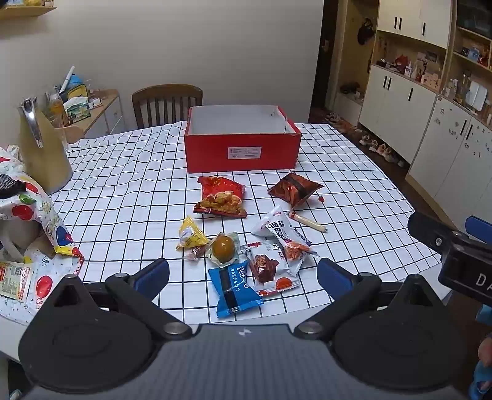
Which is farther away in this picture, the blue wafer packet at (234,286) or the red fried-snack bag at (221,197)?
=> red fried-snack bag
